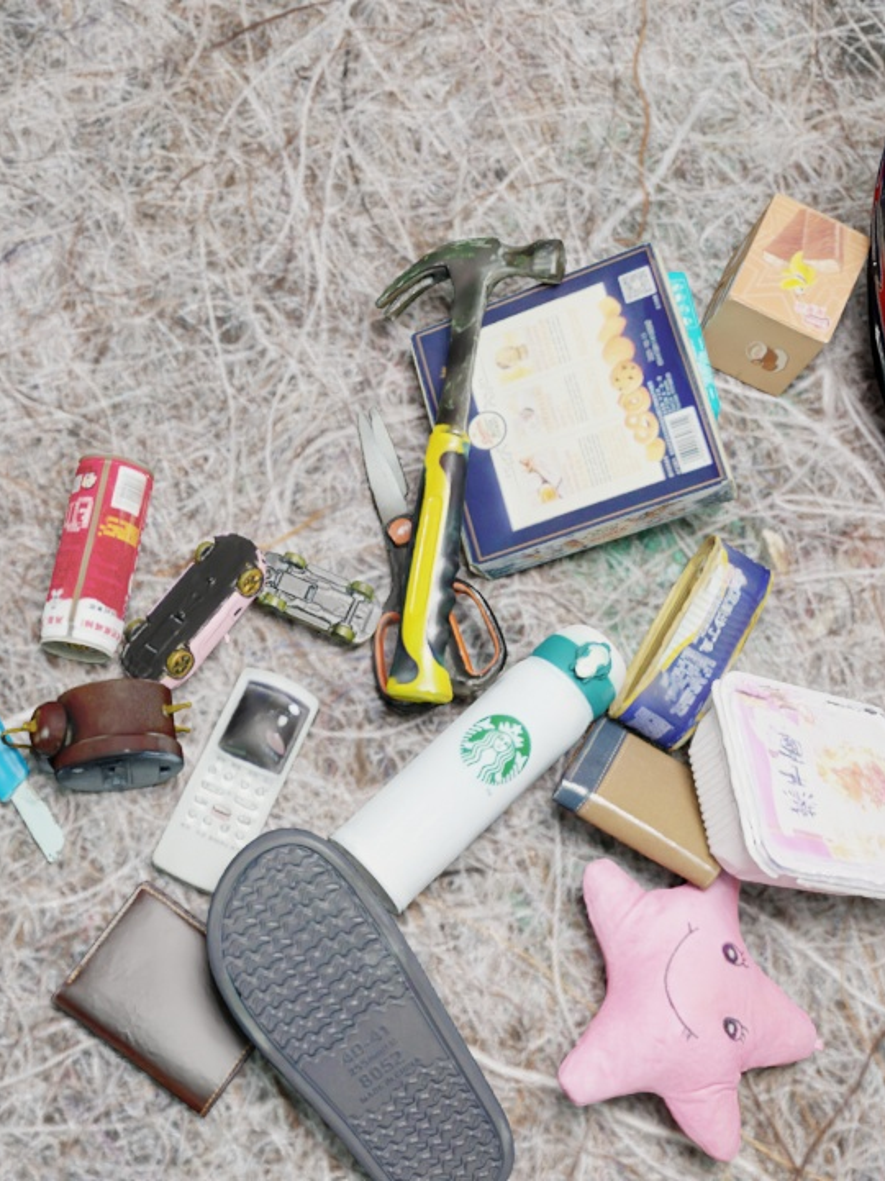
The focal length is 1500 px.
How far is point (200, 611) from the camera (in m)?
0.984
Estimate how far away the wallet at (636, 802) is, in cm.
98.4
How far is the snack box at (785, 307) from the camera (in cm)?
108.6
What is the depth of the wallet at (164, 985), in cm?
94.7
